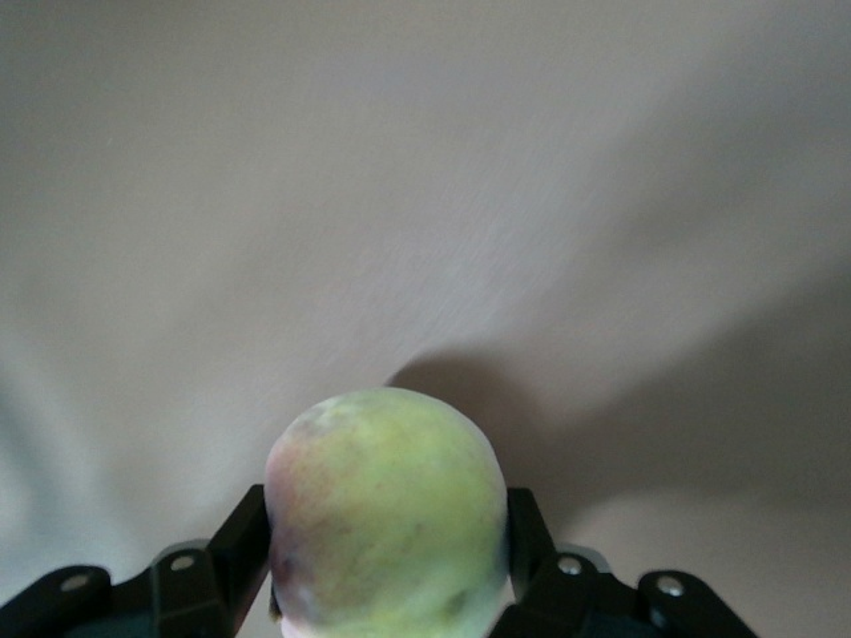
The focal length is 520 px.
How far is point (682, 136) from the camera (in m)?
0.143
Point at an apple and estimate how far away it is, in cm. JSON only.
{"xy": [386, 484], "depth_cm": 12.6}
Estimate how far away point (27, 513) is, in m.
0.301
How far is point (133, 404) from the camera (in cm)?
24.8
